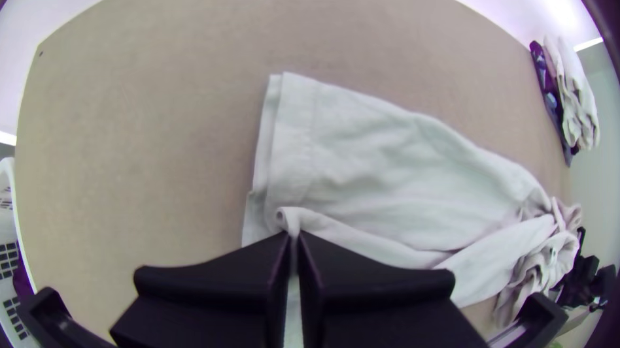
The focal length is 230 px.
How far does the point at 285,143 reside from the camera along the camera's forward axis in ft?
0.401

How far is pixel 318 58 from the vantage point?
14.1 cm

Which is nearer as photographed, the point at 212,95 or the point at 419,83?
the point at 212,95

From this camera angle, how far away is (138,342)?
0.023 m

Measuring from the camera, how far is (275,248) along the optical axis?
7.8cm

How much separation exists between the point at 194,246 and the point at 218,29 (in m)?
0.147

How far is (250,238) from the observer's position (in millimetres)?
121

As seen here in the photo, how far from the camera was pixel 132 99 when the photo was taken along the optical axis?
0.360 ft

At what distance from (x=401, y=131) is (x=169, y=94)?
5.95 inches

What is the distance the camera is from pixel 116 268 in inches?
3.87

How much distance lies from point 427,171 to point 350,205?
0.066 meters

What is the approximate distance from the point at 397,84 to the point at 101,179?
0.224 metres

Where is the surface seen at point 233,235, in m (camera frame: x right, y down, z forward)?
(-0.044, 0.035, 0.120)

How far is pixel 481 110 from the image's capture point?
18.2cm

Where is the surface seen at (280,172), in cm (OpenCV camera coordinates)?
(-1.6, -0.1, 11.9)

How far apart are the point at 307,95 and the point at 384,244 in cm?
10.4

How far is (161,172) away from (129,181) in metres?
0.025

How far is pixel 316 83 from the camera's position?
0.423ft

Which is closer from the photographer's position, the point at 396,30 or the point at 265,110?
the point at 265,110

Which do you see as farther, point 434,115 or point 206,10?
point 434,115

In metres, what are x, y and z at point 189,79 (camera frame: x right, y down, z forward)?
(-0.076, -0.062, 0.120)
